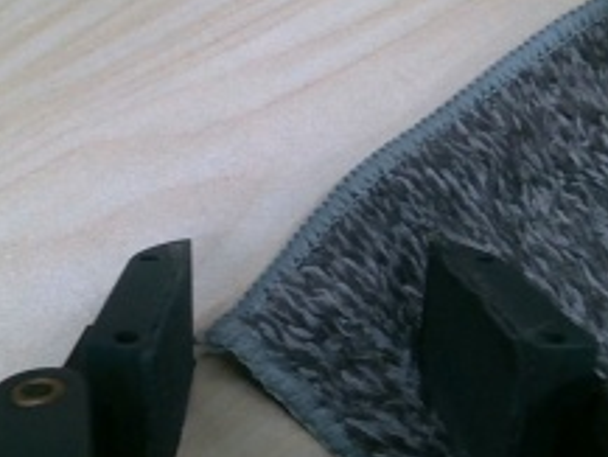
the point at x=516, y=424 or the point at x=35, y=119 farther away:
point at x=35, y=119
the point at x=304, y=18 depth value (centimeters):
14.1
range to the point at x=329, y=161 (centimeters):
12.7
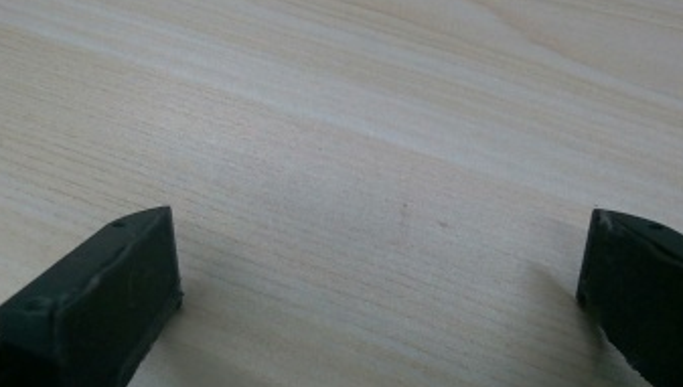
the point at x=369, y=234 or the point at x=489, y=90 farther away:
point at x=489, y=90
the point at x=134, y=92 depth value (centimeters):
12.6
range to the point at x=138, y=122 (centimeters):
12.1
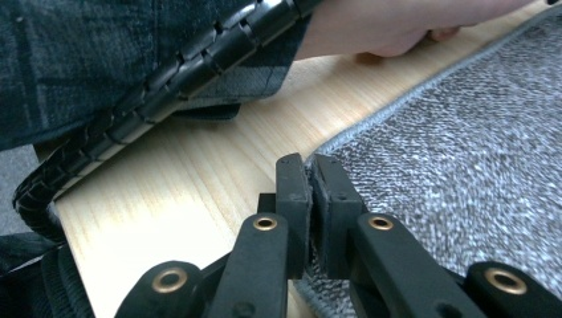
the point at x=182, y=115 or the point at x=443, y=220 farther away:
point at x=182, y=115
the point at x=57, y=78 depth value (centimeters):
8.9
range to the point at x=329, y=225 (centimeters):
7.2
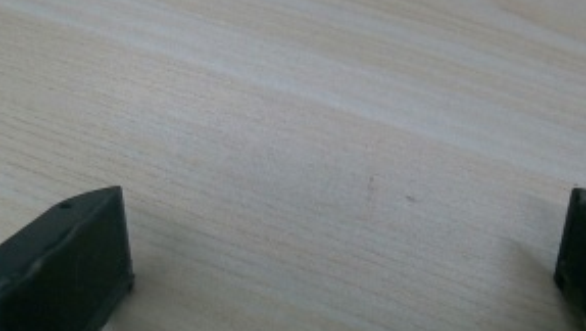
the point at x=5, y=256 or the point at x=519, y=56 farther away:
point at x=519, y=56
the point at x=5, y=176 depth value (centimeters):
11.0
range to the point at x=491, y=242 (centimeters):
10.0
